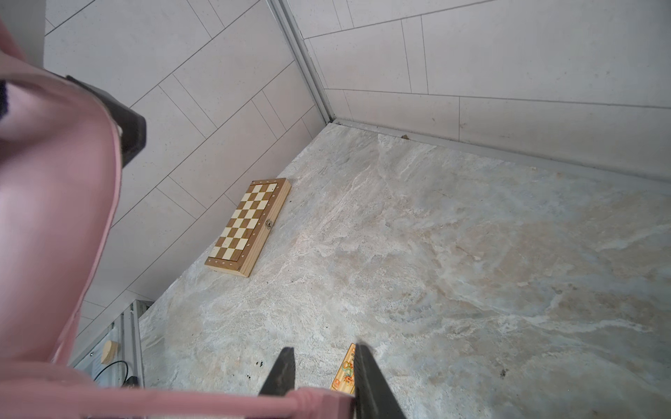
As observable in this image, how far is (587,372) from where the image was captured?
22.5 cm

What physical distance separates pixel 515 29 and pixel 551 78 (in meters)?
0.076

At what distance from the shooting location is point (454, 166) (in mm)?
421

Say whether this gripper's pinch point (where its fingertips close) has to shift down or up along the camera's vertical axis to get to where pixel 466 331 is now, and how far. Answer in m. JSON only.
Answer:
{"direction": "down", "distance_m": 0.068}

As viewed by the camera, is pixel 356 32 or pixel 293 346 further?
pixel 356 32

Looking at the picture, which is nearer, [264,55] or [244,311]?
[244,311]

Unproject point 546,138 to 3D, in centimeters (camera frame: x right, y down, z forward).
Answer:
(34.0, -12.5, 35.9)

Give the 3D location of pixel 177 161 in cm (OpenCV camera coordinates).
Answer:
(-34.9, -14.4, 56.6)

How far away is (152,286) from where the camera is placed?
64.1 centimetres

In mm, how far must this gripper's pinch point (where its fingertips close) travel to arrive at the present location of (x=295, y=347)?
302

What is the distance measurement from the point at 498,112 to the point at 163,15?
25.16 inches

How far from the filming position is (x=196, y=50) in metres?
0.510

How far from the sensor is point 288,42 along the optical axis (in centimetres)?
60.3

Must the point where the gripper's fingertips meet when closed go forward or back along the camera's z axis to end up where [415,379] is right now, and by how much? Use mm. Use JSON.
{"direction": "forward", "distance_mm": 185}

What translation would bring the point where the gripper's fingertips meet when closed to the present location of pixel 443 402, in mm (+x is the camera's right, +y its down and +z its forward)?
(133, 130, 163)

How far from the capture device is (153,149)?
530mm

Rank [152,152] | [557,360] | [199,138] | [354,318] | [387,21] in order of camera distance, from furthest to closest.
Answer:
[199,138]
[152,152]
[387,21]
[354,318]
[557,360]

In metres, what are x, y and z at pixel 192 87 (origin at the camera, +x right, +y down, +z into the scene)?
(-0.293, -0.290, 0.529)

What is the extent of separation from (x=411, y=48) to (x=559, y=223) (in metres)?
0.343

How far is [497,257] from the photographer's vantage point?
0.311 metres

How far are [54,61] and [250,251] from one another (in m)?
0.450

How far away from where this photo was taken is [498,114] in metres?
0.385

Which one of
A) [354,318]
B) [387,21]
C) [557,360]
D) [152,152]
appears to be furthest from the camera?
[152,152]

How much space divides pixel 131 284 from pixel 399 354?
66.7cm

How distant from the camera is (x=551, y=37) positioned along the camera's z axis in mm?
283

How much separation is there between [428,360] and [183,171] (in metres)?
0.621
